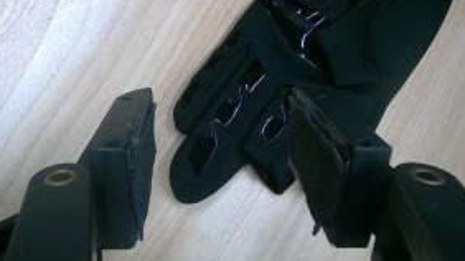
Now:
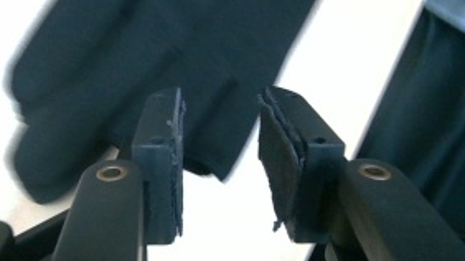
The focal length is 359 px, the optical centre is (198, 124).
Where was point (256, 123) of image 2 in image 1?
hidden
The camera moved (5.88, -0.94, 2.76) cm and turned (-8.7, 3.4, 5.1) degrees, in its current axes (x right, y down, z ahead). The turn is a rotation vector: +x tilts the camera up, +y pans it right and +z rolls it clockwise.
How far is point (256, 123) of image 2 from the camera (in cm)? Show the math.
In image 1: hidden, so can't triangulate
Depth by eye ≈ 18.2 cm
